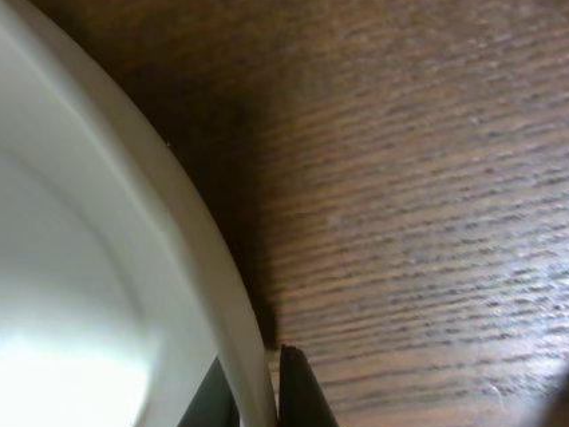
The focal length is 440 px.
The camera depth at point (265, 230) is 0.095 m.
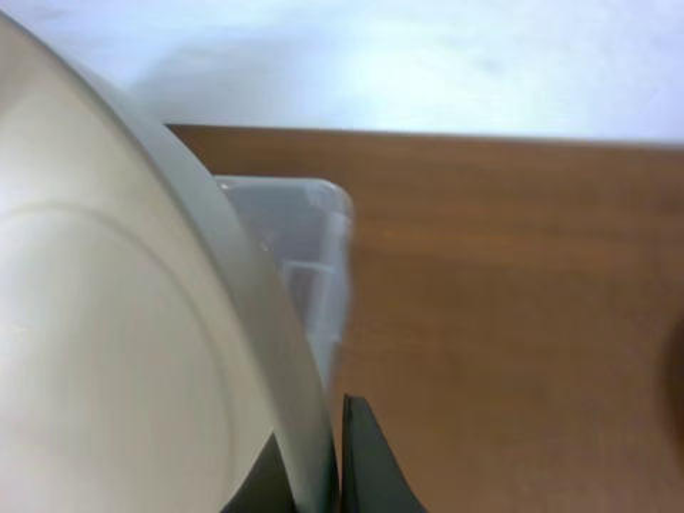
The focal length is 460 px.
The camera depth at point (535, 270) is 0.440 m.
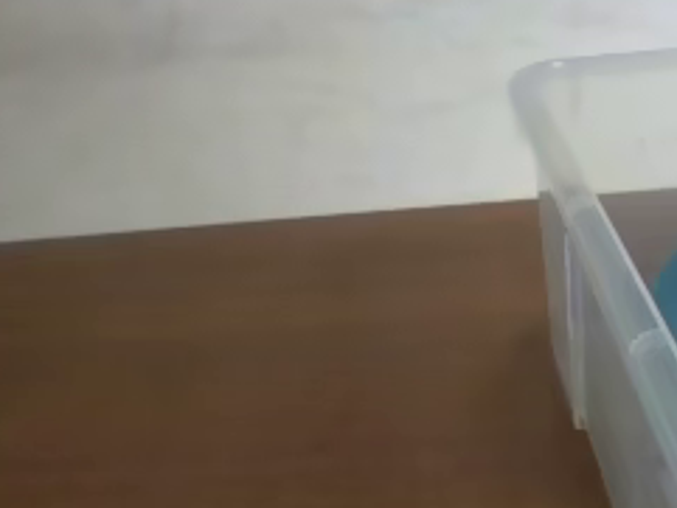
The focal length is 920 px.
The camera depth at point (271, 122) is 0.609 m.
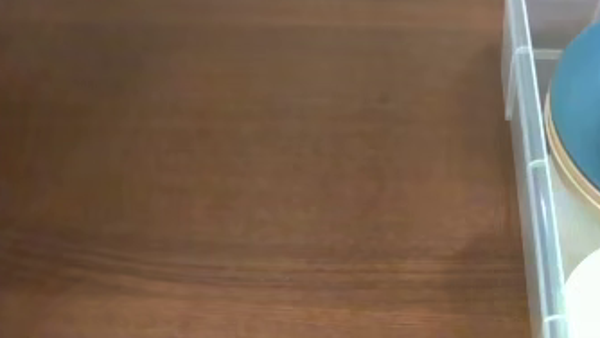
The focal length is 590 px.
The camera depth at point (11, 186) is 0.494 m.
